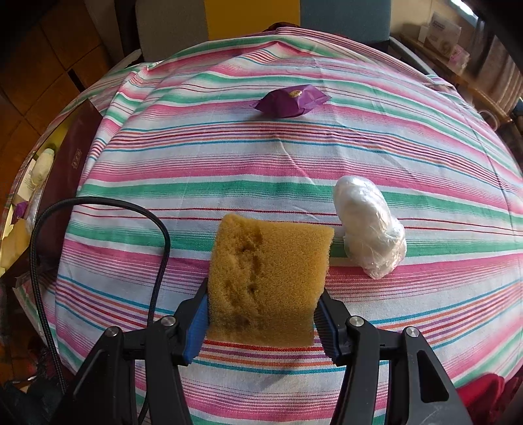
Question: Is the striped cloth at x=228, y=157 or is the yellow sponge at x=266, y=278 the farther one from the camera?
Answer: The striped cloth.

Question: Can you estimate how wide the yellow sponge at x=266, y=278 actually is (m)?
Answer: 0.059 m.

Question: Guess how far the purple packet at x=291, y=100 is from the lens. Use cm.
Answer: 14.9 cm.

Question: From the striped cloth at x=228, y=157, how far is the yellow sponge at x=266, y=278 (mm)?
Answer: 116 mm.

